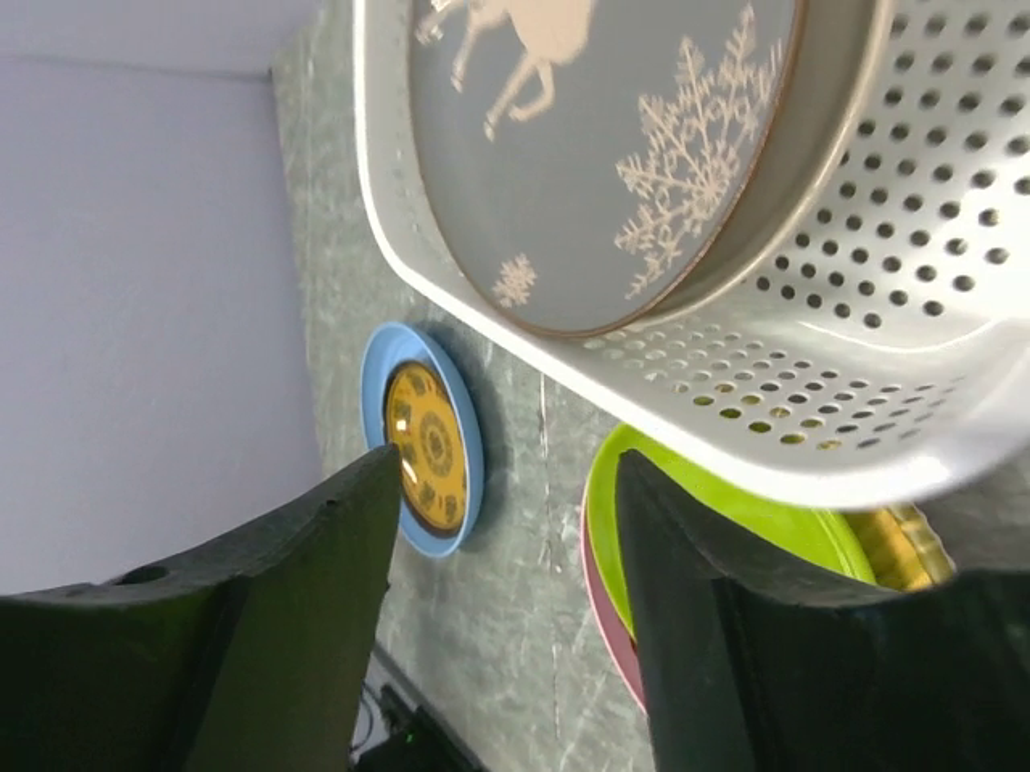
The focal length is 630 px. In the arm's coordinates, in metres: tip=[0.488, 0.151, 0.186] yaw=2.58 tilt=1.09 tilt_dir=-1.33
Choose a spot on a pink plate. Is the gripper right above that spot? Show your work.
Pink plate: pixel (613, 631)
Where the gripper would land: (776, 397)
Gap right in the picture ≈ -0.109 m
Gap up in the picture ≈ -0.159 m
Picture right, in the arm's axes = (cos(yaw), sin(yaw)) = (cos(2.58), sin(2.58)) = (-0.846, 0.533)
Picture up, in the arm's axes = (-sin(yaw), cos(yaw)) = (-0.533, -0.846)
Move = gap right * picture right + gap up * picture up = -0.109 * (-0.846, 0.533) + (-0.159) * (-0.533, -0.846) = (0.177, 0.076) m
Goal = tip + move = (0.488, 0.151) + (0.177, 0.076) = (0.665, 0.227) m
Distance to move = sqrt(0.177^2 + 0.076^2) = 0.193 m
Lined up (within 0.02 m)? 0.193 >= 0.02, so no
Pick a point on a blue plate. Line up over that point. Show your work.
Blue plate: pixel (395, 344)
Where the gripper would land: (776, 397)
Gap right in the picture ≈ -0.375 m
Gap up in the picture ≈ -0.030 m (as if seen from straight overhead; perspective puts the point's pixel above the landing spot)
Picture right, in the arm's axes = (cos(yaw), sin(yaw)) = (cos(2.58), sin(2.58)) = (-0.846, 0.533)
Picture up, in the arm's axes = (-sin(yaw), cos(yaw)) = (-0.533, -0.846)
Move = gap right * picture right + gap up * picture up = -0.375 * (-0.846, 0.533) + (-0.030) * (-0.533, -0.846) = (0.333, -0.174) m
Goal = tip + move = (0.488, 0.151) + (0.333, -0.174) = (0.821, -0.023) m
Distance to move = sqrt(0.333^2 + (-0.174)^2) = 0.376 m
Lined up already (within 0.02 m)? 0.376 >= 0.02, so no
